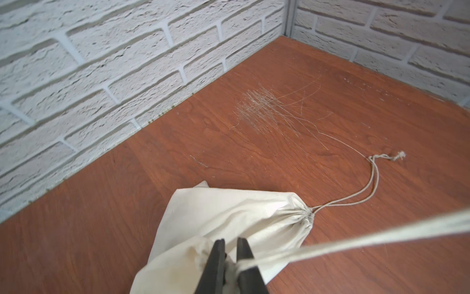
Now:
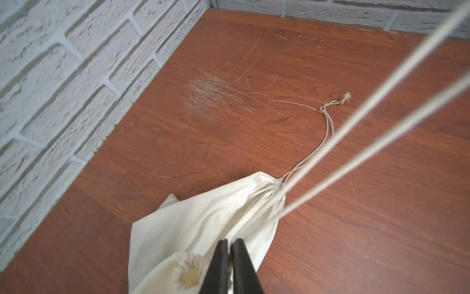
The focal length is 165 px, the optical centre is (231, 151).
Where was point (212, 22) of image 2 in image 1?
[281, 47]
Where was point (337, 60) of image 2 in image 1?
[398, 117]
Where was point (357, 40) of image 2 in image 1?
[424, 105]
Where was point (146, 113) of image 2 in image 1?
[202, 105]
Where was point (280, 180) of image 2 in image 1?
[310, 209]
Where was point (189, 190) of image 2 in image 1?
[221, 184]
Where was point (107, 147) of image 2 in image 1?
[161, 122]
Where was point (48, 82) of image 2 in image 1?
[142, 55]
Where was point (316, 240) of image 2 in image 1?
[332, 281]
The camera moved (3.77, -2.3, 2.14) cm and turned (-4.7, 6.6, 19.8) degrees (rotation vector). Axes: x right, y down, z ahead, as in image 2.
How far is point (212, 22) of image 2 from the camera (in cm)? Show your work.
Same point in image 1: (281, 47)
Lens distortion: small, but non-square pixels can throw off triangulation
Depth by eye ≈ 49.8 cm
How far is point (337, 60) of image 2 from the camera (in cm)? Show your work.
Same point in image 1: (398, 117)
Lens distortion: small, but non-square pixels can throw off triangulation
Depth by eye ≈ 36.2 cm
